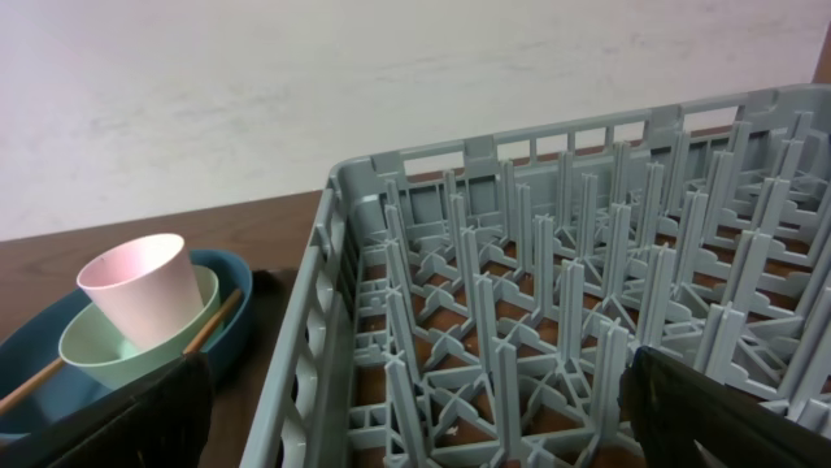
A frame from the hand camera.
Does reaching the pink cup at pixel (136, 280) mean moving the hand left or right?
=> The pink cup at pixel (136, 280)? left.
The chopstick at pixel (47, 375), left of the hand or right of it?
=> Pretty sure it's left.
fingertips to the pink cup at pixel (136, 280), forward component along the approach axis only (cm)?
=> About 18.8 centimeters, forward only.
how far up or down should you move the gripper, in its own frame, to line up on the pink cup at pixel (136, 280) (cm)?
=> The up/down offset of the pink cup at pixel (136, 280) from the tool axis, in the gripper's frame, is 8.6 centimeters down.
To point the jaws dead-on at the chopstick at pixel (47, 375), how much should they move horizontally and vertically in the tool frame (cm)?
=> You'd move 26.7 centimeters to the left and 15.0 centimeters down.
